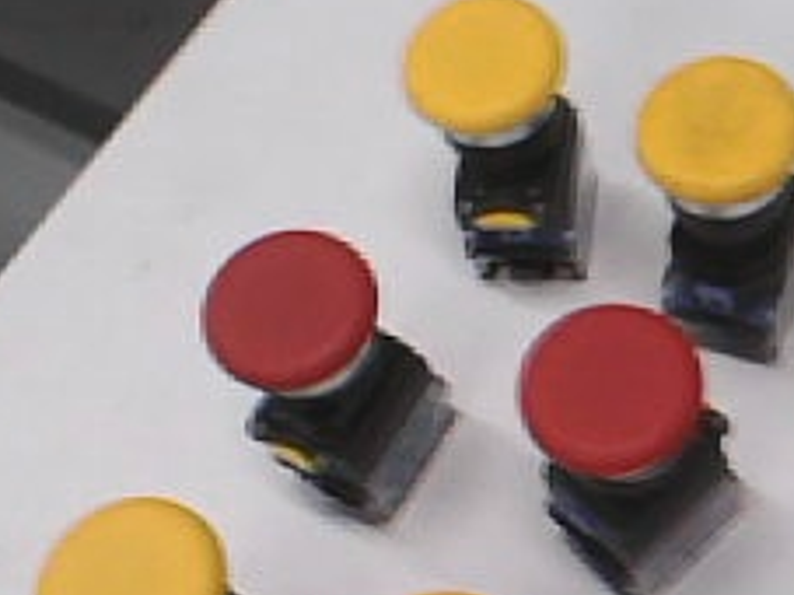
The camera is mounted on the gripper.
The red button at (613, 372) less wide than 5 centimetres?
Options: Yes | No

Yes

